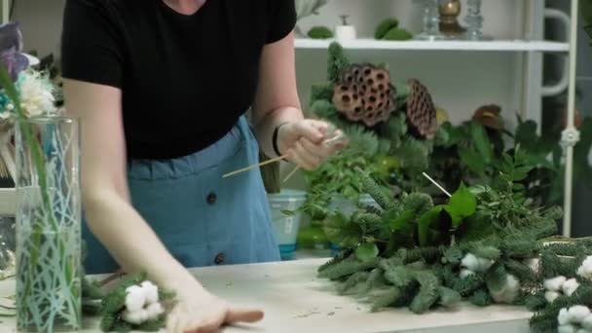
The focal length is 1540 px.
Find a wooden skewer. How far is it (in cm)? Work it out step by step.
Pixel: (255, 166)
Opposite edges: (222, 176), (287, 156)
Span in pixels = √((287 − 222)² + (176 − 156)²) = 68 px
Actual span ≈ 11.6 cm
Depth = focal length × actual span ÷ span in pixels = 1540 × 11.6 ÷ 68 = 262.7 cm
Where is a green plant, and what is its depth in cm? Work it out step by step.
Pixel: (441, 246)
Opposite edges: (318, 270), (556, 229)
Span in pixels = √((556 − 318)² + (270 − 229)²) = 242 px
Actual span ≈ 38.0 cm
Depth = focal length × actual span ÷ span in pixels = 1540 × 38.0 ÷ 242 = 241.8 cm
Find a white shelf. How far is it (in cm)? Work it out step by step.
Pixel: (438, 46)
Opposite edges: (294, 44), (569, 46)
Span in pixels = √((569 − 294)² + (46 − 44)²) = 275 px
Actual span ≈ 74.5 cm
Depth = focal length × actual span ÷ span in pixels = 1540 × 74.5 ÷ 275 = 417.2 cm
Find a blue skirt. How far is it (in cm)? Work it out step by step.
Pixel: (202, 206)
Opposite edges: (83, 238), (264, 189)
Span in pixels = √((264 − 83)² + (238 − 189)²) = 188 px
Actual span ≈ 33.3 cm
Depth = focal length × actual span ÷ span in pixels = 1540 × 33.3 ÷ 188 = 272.8 cm
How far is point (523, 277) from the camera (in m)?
2.341
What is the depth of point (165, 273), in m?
2.277
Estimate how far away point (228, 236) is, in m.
2.752
